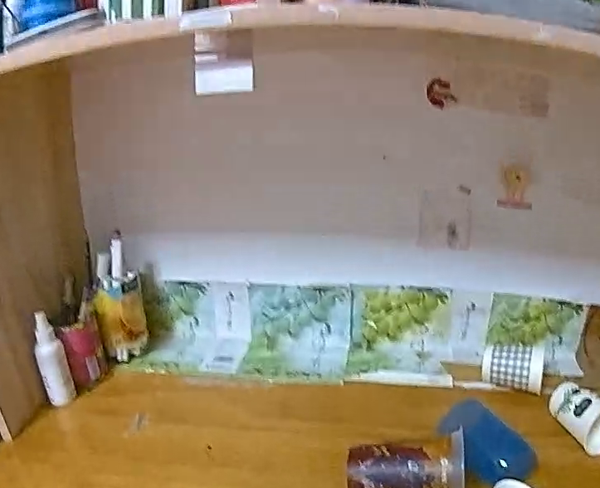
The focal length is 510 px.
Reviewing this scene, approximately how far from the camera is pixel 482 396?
0.631 m

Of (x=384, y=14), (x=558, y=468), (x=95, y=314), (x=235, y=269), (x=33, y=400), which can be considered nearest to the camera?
(x=384, y=14)

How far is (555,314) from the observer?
0.698 metres

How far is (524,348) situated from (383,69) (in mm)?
417

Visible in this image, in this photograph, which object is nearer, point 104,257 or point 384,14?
point 384,14

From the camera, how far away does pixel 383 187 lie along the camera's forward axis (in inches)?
27.20

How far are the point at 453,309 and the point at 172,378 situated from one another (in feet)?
1.388

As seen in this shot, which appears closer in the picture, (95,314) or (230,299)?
(95,314)

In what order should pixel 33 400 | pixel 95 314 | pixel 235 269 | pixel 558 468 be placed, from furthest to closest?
pixel 235 269, pixel 95 314, pixel 33 400, pixel 558 468

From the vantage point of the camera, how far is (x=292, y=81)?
2.185 feet

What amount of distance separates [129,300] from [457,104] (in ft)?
1.739

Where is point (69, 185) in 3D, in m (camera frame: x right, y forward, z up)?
(-0.350, 0.724, 0.104)

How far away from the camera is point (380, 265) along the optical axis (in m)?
0.725

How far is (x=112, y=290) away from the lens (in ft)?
2.284

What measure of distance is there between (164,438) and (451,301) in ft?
1.457

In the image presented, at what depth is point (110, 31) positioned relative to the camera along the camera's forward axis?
382 mm

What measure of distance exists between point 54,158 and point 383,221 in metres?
0.485

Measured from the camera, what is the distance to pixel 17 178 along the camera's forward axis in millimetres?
602

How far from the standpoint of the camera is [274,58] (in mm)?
658

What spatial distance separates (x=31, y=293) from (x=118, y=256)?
0.137 m

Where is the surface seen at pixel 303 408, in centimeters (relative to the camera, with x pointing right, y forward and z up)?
(0.3, 62.2, -20.8)

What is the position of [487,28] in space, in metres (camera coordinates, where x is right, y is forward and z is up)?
(0.131, 0.339, 0.167)

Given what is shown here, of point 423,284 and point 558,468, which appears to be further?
point 423,284
